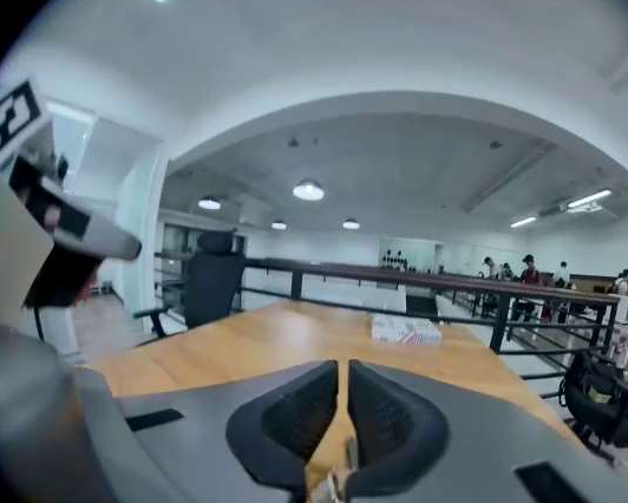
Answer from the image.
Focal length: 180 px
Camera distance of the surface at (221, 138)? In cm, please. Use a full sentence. In camera coordinates, the surface at (221, 138) has a depth of 181.7 centimetres.
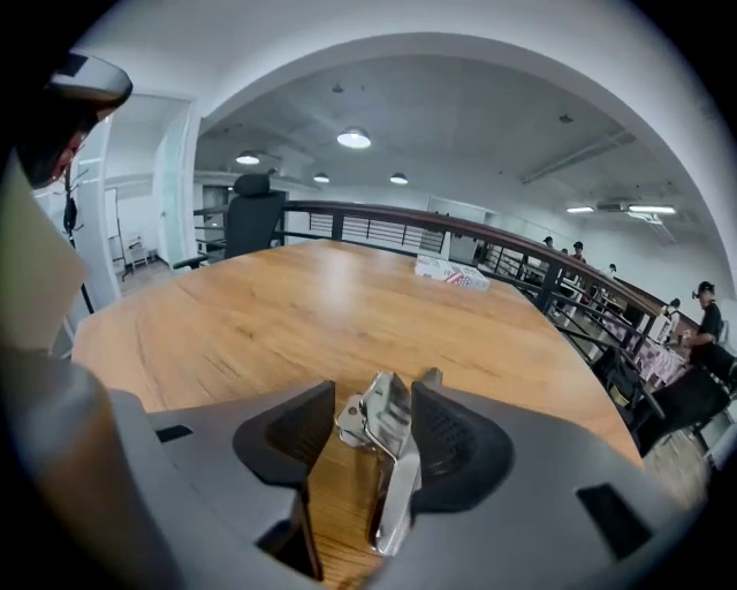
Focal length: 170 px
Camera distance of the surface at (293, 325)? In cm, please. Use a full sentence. In camera coordinates, the surface at (293, 325) has a depth of 25.9 centimetres.
